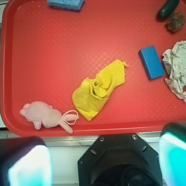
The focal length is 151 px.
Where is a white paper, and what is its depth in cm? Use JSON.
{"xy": [181, 67], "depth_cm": 29.8}
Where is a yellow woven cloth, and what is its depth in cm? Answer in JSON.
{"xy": [98, 90], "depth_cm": 28.5}
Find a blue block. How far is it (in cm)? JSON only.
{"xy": [151, 62], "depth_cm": 29.9}
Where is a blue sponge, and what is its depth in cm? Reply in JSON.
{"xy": [65, 1], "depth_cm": 30.0}
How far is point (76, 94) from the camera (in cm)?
28.7
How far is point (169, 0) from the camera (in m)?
0.30
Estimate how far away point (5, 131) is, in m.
0.30
